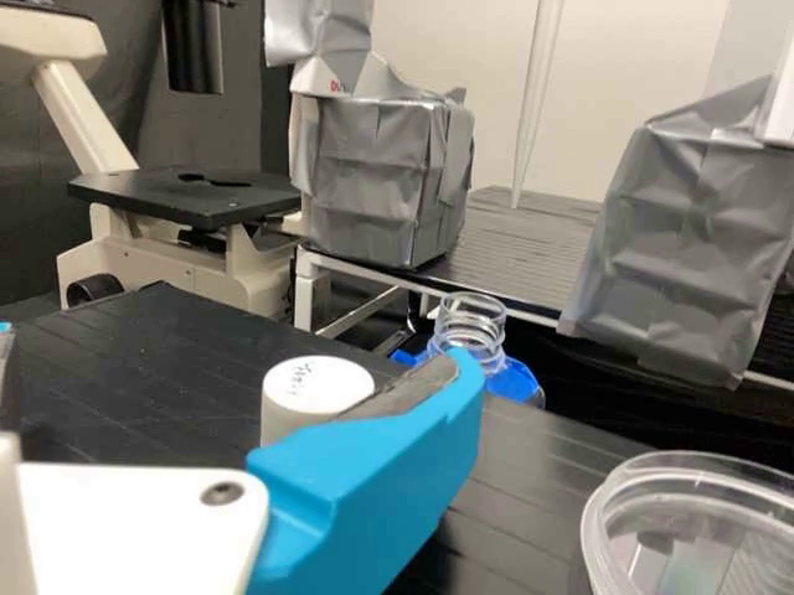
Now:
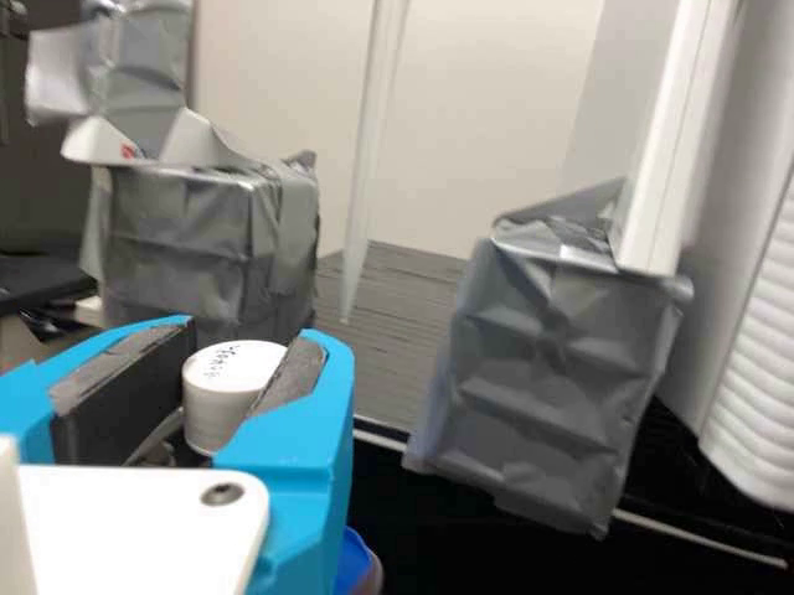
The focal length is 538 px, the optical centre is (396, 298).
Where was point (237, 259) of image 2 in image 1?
[418, 168]
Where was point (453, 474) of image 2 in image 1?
[602, 335]
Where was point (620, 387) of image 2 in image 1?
[761, 250]
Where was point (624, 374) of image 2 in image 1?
[765, 238]
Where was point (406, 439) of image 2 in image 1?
[558, 316]
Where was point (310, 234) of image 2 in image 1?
[467, 156]
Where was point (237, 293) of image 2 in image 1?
[417, 197]
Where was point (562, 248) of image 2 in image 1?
[713, 131]
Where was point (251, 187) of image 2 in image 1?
[431, 108]
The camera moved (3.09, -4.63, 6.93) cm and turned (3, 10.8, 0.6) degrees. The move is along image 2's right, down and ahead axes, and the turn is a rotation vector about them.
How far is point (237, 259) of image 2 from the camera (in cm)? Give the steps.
Match in image 1: (418, 168)
Lens distortion: small
With the camera's turn undone = (418, 168) rotated by (-3, -10.8, -0.6) degrees = (315, 197)
Disparity in x = 315 - 237 = 78 px
Pixels from centre = 315 - 396 = -81 px
Depth = (focal length * move right - pixels from centre * move ahead) / disparity = (538 * 3.09 - (-81) * 6.93) / 78 = (1662.42 - (-561.33)) / 78 = 2223.75 / 78 = 28.5 cm
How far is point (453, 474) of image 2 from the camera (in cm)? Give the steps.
Match in image 1: (602, 335)
Lens distortion: small
With the camera's turn undone = (602, 335) rotated by (-3, -10.8, -0.6) degrees = (493, 359)
Disparity in y = 359 - 474 = -115 px
Pixels from centre = 359 - 298 = 61 px
Depth = (focal length * move down - pixels from centre * move ahead) / disparity = (538 * (-4.63) - 61 * 6.93) / (-115) = (-2490.94 - 422.73) / (-115) = -2913.67 / (-115) = 25.3 cm
